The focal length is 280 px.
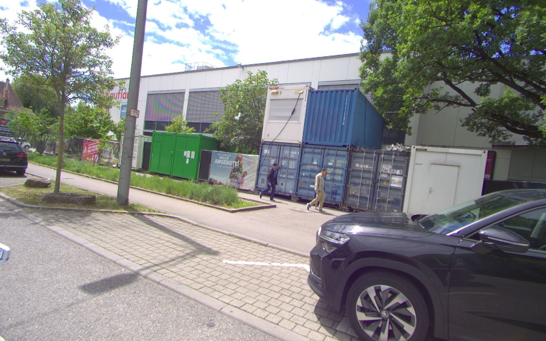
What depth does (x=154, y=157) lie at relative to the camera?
1987cm

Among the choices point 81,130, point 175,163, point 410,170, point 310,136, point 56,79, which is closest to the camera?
point 56,79

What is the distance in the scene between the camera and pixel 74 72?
893 cm

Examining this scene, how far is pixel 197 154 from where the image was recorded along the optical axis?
17.6m

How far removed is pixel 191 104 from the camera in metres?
31.8

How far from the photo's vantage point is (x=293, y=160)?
46.3 feet

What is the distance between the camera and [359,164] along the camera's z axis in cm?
1225

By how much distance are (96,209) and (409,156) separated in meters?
10.8

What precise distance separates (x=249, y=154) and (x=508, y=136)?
14941 mm

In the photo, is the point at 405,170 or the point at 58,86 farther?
the point at 405,170

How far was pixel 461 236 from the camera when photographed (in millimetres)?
2409

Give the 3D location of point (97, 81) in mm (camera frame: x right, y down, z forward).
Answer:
(-5888, -3093, 9329)

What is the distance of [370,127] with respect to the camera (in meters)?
14.8

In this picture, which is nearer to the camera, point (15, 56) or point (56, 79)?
point (15, 56)

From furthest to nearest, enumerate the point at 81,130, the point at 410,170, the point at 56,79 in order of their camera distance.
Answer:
1. the point at 81,130
2. the point at 410,170
3. the point at 56,79

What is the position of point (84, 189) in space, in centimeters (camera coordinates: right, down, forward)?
(-673, 40, 995)

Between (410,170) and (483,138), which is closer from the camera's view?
(410,170)

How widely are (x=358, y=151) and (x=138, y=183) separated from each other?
9.60 metres

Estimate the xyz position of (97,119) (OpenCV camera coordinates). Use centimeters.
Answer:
(-2111, -670, 3355)

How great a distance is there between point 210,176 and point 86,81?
364 inches

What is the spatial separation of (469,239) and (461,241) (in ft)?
0.20

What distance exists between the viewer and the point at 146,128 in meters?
36.2

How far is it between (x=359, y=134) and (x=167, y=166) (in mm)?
12815
